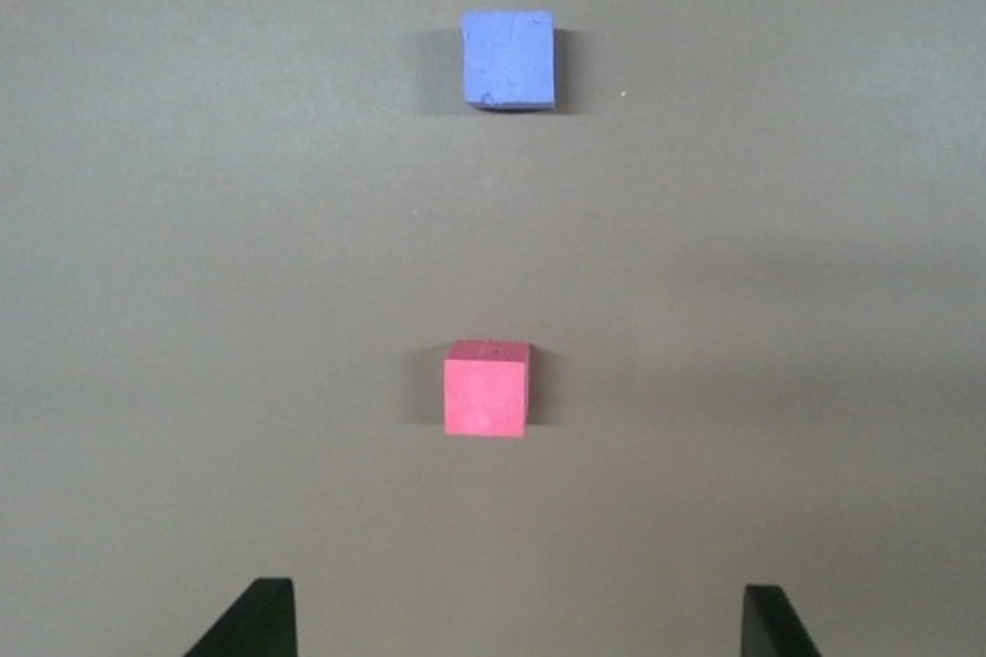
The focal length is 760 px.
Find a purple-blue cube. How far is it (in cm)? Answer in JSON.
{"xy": [509, 57], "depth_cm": 51.1}
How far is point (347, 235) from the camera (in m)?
0.596
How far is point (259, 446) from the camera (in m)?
0.635
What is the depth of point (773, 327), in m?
0.613
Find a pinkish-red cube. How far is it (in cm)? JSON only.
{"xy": [490, 392], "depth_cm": 56.3}
